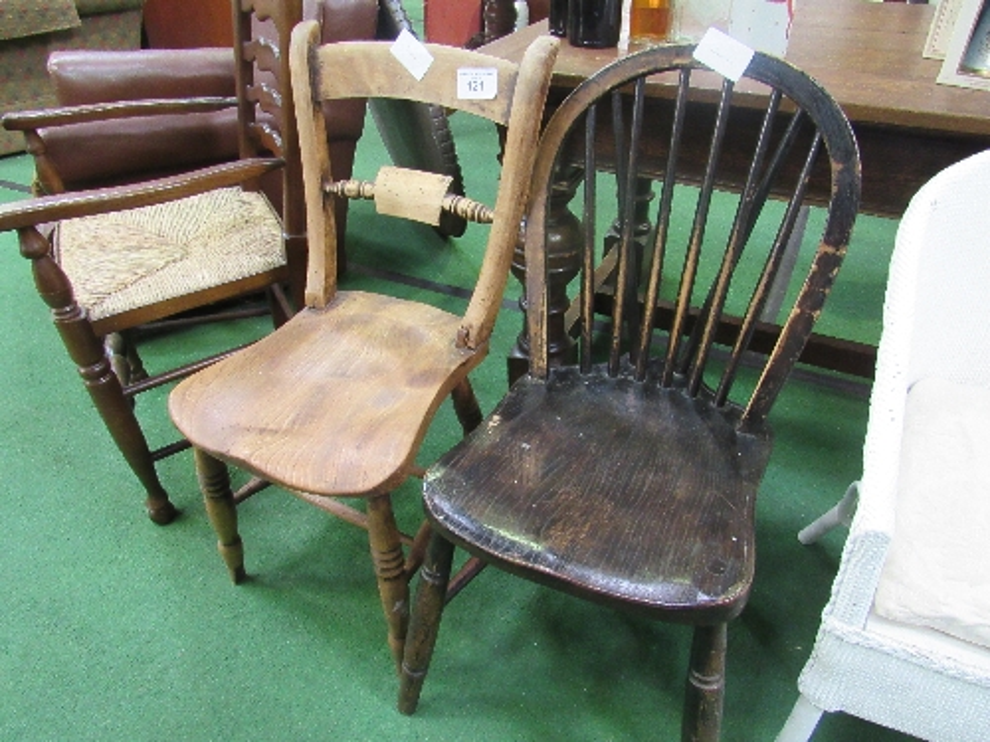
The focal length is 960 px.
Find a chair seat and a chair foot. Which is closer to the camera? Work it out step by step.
Chair seat: at (610, 491), depth ~ 124.1 cm
Chair foot: at (424, 622), depth ~ 136.9 cm
Depths: 124.1 < 136.9
Closer: chair seat
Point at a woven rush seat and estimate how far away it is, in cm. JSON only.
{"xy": [169, 250], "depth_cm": 177.6}
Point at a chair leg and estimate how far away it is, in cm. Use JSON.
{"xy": [94, 371], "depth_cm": 158.5}
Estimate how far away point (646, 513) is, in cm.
120.8
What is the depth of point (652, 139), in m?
1.51
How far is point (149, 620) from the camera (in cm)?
163.2
